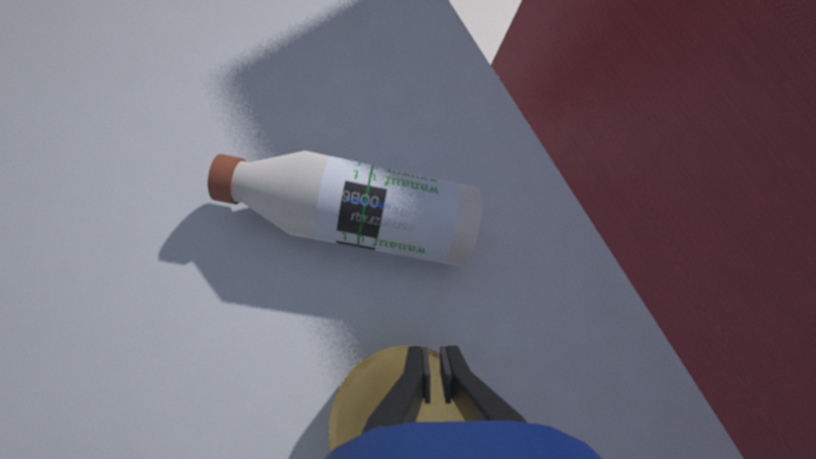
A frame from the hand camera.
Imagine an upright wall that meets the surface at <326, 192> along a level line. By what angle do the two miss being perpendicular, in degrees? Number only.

16

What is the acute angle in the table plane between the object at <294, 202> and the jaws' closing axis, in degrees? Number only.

9

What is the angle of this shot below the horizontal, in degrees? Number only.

67

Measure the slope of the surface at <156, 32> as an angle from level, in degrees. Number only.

0

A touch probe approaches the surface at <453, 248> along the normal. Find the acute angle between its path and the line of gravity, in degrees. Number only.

58

